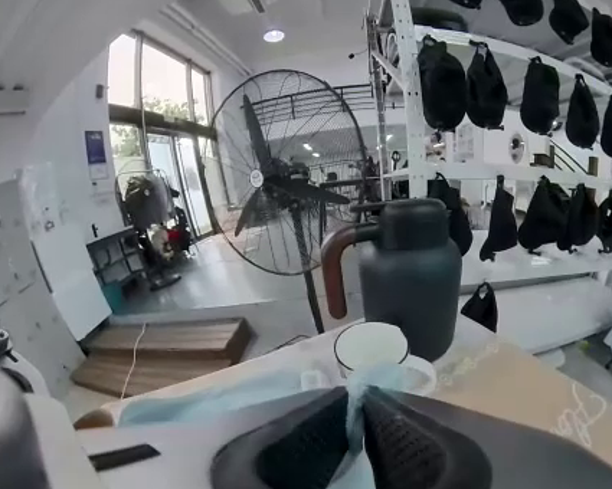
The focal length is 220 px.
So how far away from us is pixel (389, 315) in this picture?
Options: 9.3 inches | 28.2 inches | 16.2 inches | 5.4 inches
9.3 inches

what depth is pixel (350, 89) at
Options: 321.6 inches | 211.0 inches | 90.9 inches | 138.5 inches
211.0 inches

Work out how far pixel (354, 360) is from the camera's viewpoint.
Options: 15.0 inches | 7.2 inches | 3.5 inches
7.2 inches

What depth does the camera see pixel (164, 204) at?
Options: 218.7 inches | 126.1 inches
126.1 inches

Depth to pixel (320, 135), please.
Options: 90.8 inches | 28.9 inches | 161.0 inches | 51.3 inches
28.9 inches

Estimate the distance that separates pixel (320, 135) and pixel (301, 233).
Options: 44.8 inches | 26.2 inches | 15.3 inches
15.3 inches

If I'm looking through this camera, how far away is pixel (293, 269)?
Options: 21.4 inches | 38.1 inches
38.1 inches

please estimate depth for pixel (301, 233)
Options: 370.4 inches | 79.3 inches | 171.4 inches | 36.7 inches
36.7 inches

